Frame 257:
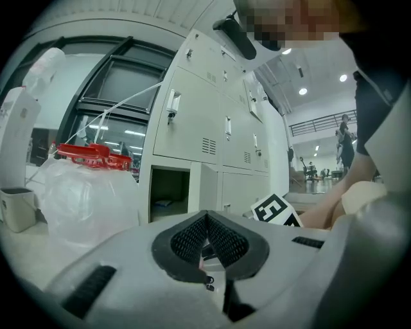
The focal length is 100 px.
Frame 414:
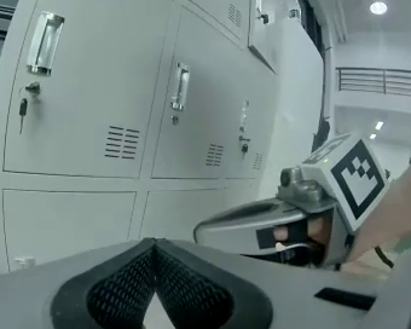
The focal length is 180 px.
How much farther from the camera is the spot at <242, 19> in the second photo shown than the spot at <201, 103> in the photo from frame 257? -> 3.6 inches
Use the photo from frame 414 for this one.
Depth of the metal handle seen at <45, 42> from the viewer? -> roughly 6.9 inches
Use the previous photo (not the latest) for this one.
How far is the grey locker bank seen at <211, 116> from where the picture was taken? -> roughly 16.7 inches
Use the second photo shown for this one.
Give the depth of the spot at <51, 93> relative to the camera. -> roughly 8.1 inches
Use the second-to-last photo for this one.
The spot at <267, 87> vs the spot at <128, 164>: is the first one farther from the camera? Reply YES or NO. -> YES
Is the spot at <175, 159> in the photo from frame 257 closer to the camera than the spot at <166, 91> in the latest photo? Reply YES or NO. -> YES
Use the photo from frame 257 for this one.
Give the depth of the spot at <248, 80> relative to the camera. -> roughly 31.2 inches
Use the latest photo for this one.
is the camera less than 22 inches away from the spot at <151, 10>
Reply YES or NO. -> YES
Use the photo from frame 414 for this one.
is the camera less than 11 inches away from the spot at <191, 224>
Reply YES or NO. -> NO
